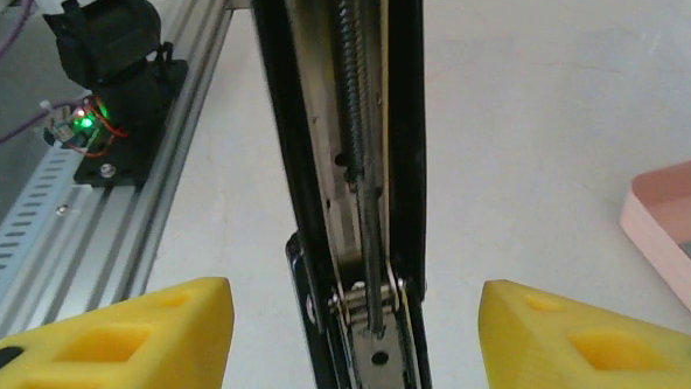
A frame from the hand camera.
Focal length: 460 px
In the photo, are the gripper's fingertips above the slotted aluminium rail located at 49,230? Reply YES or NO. NO.
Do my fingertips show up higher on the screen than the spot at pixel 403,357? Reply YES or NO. YES.
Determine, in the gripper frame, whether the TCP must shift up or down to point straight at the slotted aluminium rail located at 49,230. Down.
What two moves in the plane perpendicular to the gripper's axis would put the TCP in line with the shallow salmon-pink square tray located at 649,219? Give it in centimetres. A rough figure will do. 21 centimetres to the right / 13 centimetres down.
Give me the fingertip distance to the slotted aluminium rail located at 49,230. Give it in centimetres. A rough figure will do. 41 centimetres.
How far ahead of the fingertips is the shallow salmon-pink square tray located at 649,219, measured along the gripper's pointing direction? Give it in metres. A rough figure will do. 0.20 metres.
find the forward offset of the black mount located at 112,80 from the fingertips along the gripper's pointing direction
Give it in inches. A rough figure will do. 13 inches.
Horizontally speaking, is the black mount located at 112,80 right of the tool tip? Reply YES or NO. NO.
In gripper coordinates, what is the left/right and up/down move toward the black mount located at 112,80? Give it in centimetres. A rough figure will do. 23 centimetres to the left / 8 centimetres down.
